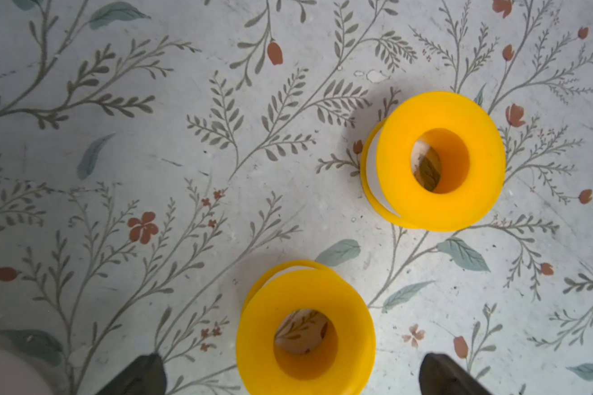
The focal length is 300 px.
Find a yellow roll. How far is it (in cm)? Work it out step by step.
Pixel: (301, 387)
Edges: (236, 341), (375, 341)
Span in pixels = 375 - 236 = 139 px
Real span: about 5.8 cm
Distance from the camera = focal length * real span / span in pixels = 300 * 5.8 / 139 = 12.5 cm
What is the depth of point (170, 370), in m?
0.136
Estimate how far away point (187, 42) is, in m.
0.142
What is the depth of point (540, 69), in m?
0.160
